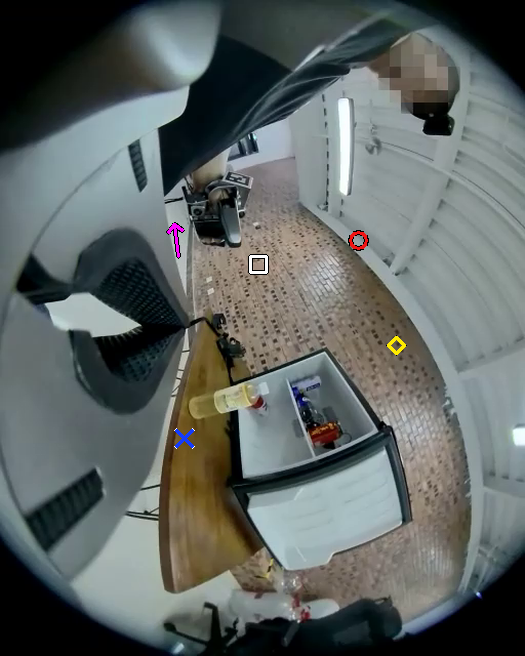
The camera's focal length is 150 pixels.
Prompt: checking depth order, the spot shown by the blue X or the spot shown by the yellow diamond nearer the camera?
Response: The spot shown by the blue X.

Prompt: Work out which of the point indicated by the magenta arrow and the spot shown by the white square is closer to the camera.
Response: The spot shown by the white square.

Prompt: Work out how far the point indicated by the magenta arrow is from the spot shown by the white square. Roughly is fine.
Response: 2.1 m.

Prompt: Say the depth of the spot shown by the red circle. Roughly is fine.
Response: 2.1 m.

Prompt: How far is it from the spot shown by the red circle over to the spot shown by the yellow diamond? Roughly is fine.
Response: 1.7 m.

